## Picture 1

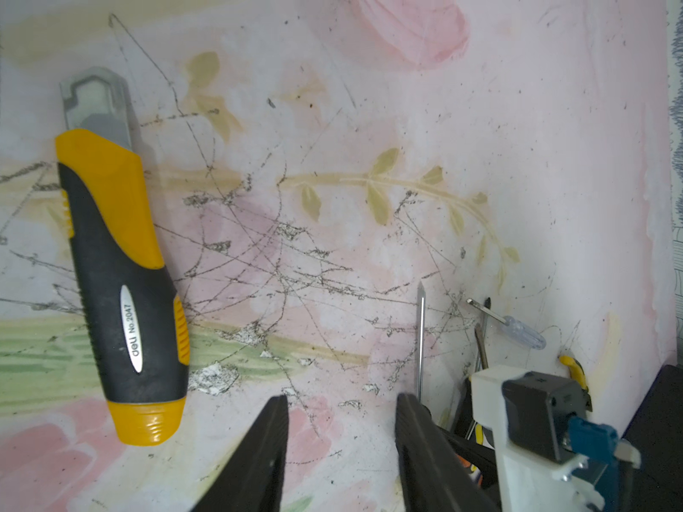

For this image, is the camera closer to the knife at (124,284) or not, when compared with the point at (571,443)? yes
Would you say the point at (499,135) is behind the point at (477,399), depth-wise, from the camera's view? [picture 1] yes
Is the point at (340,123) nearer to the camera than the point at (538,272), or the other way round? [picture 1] the point at (340,123)
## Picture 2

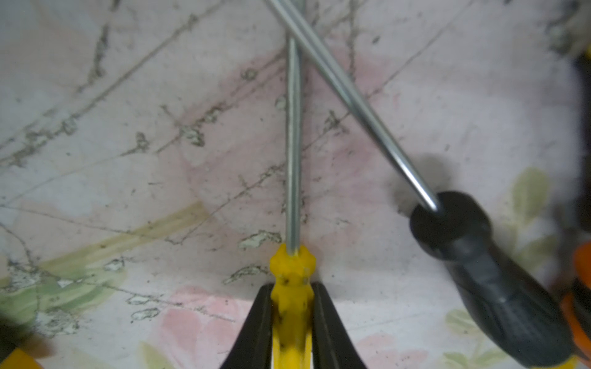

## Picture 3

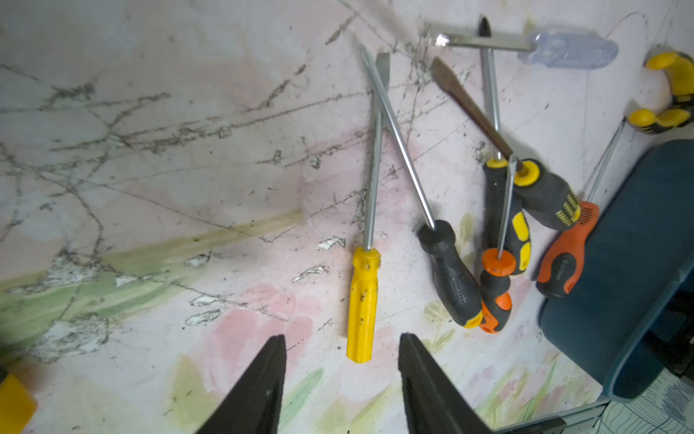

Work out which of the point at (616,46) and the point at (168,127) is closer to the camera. the point at (168,127)
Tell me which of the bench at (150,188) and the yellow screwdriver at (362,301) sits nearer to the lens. the bench
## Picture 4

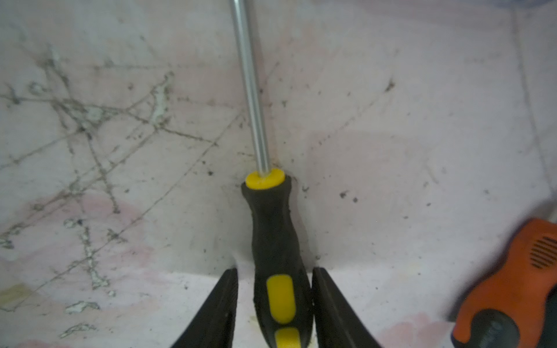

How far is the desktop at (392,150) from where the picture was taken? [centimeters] approximately 7.7 cm
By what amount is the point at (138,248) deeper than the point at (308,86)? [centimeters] approximately 2.1 cm
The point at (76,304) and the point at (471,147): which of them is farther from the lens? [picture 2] the point at (76,304)
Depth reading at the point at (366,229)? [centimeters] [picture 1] approximately 20.0 cm
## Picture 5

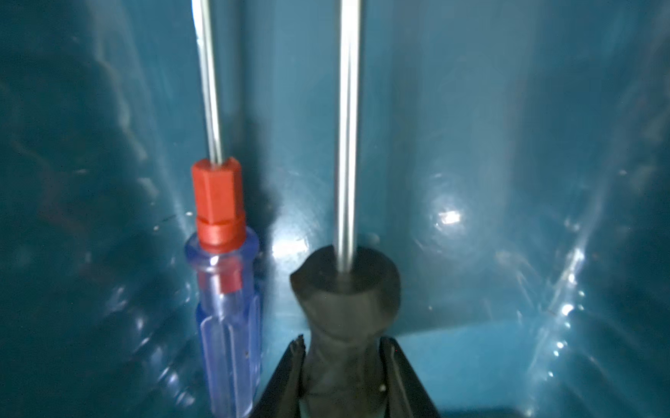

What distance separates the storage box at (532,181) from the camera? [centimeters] approximately 7.5 cm
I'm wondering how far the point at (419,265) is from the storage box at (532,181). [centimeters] approximately 4.2 cm
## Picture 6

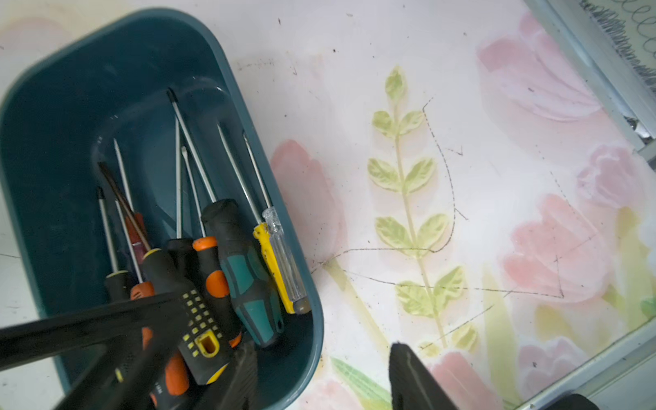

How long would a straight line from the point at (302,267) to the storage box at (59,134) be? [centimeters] approximately 22.1 cm
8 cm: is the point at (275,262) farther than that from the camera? yes
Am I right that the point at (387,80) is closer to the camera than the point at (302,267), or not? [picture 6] no
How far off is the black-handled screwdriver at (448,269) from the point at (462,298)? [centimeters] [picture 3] approximately 2.5 cm
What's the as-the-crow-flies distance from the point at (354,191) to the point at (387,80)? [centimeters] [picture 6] approximately 9.2 cm
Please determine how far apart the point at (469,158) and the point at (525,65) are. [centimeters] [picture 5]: approximately 2.5 cm
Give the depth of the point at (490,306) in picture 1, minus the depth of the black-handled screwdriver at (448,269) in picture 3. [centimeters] 12.6 cm
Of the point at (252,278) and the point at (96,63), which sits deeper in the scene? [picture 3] the point at (252,278)
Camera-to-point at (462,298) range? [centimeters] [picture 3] approximately 15.9 cm
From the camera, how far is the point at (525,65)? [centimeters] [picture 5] approximately 6.4 cm
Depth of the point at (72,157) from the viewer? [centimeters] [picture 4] approximately 7.0 cm
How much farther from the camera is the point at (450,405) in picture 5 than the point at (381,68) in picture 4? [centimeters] 5.3 cm
